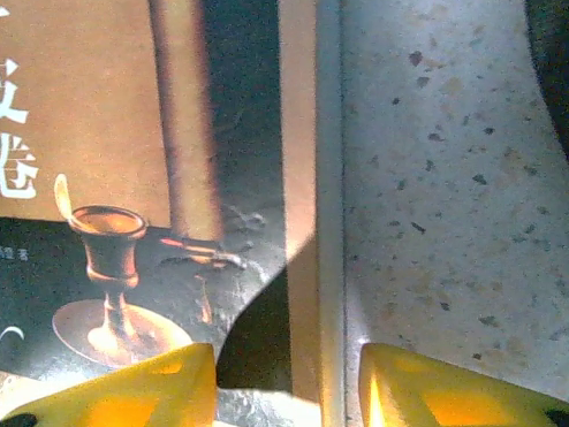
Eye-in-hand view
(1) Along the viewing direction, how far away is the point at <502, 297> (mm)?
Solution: 91
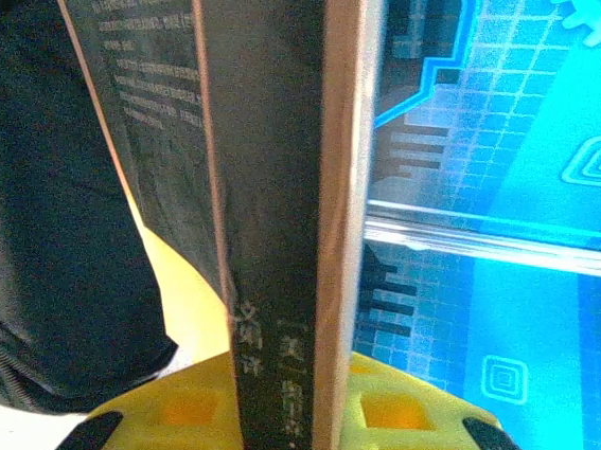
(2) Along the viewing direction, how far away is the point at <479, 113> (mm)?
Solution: 588
